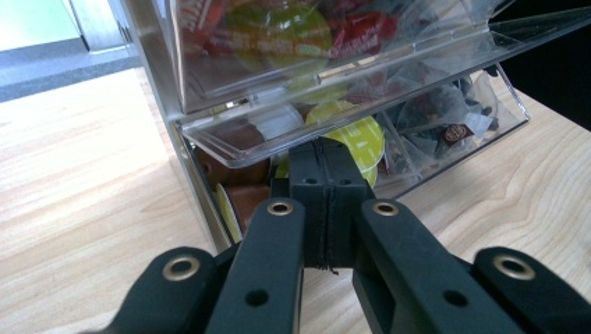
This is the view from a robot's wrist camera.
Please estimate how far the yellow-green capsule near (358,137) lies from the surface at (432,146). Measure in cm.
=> about 7.6 cm
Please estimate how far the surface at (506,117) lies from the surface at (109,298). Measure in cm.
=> about 33.9 cm
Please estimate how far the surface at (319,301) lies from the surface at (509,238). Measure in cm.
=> about 18.1 cm
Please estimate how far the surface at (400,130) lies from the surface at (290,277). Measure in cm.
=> about 21.4 cm
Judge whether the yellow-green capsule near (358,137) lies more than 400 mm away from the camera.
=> no
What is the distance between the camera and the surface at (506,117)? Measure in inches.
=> about 10.0 in
